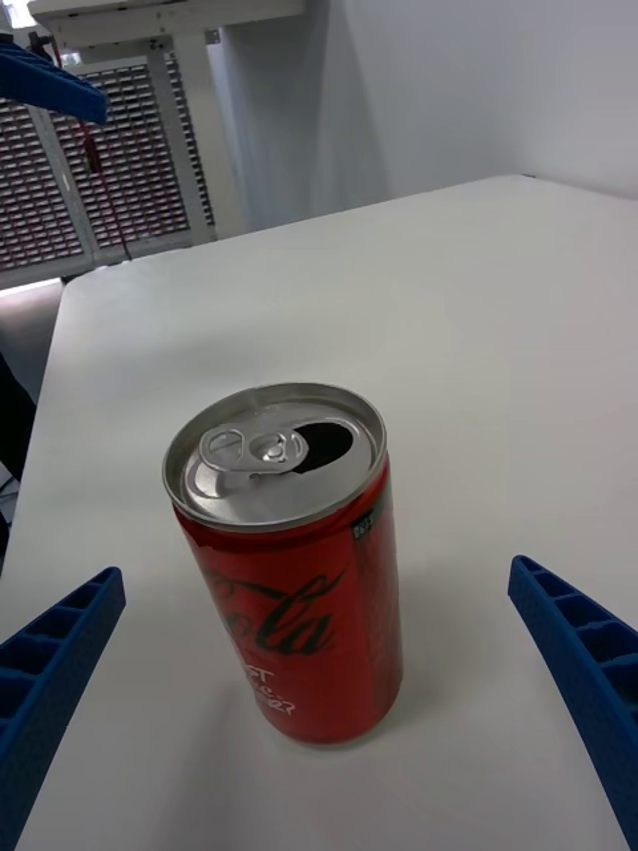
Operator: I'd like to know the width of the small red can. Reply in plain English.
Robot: The small red can: about 0.047 m.
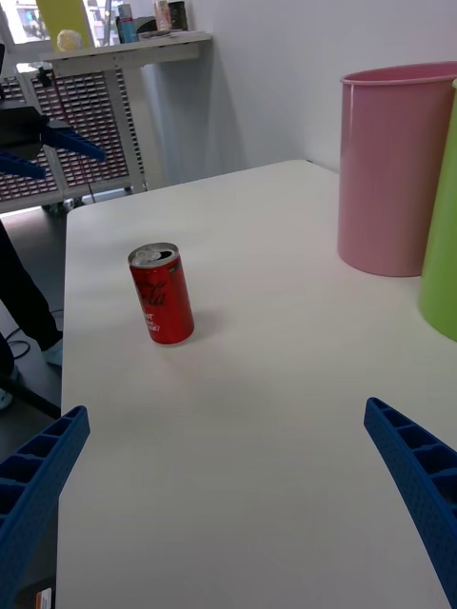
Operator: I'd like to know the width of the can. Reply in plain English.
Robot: The can: about 0.050 m.
